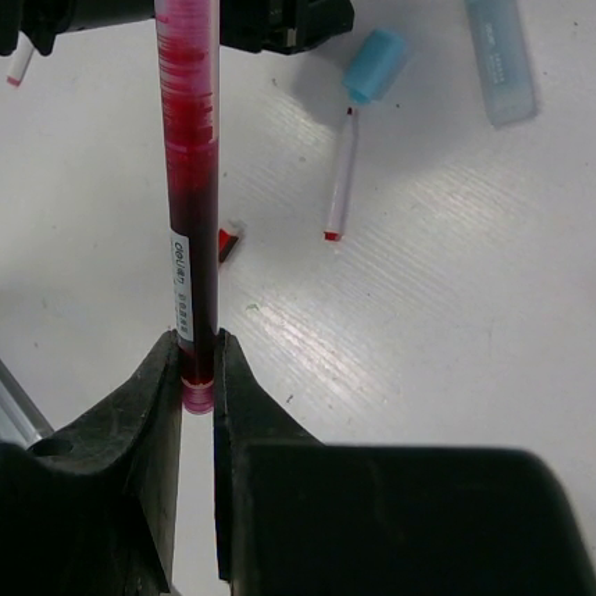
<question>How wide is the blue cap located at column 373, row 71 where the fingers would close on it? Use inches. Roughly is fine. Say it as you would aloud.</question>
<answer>one inch</answer>
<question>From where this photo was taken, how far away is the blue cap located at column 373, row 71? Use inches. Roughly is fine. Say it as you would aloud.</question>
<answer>thirteen inches</answer>
